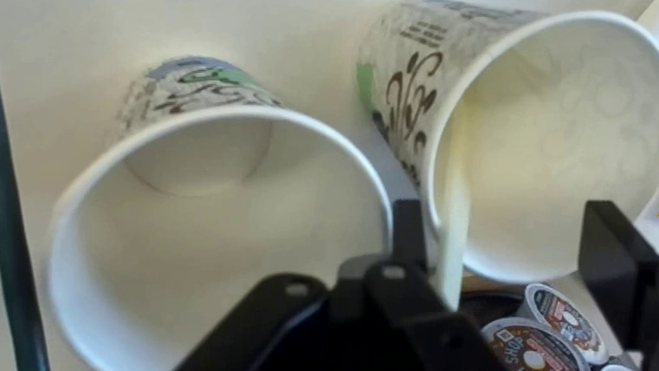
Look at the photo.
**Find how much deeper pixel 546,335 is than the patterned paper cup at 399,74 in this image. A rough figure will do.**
0.07 m.

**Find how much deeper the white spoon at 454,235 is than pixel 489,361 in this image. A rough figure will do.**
0.09 m.

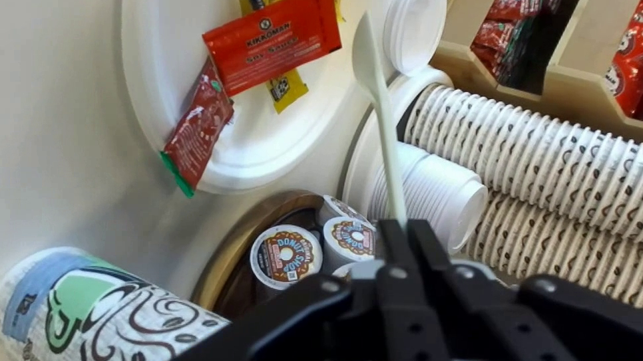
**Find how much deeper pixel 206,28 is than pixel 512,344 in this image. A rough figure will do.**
0.18 m.

